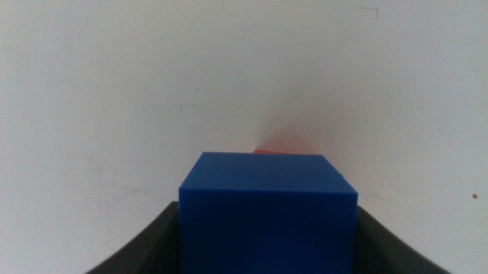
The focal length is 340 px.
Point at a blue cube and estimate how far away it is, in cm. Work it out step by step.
Position in the image: (268, 205)
Edge pixels: (179, 213), (356, 213)
Span in the image = 356 - 179 = 177 px
Actual span ≈ 5.4 cm
Depth = focal length · actual span / span in the image = 340 · 5.4 / 177 = 10.4 cm
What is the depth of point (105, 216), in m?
0.261
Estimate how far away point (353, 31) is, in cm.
24.5
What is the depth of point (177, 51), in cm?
25.4
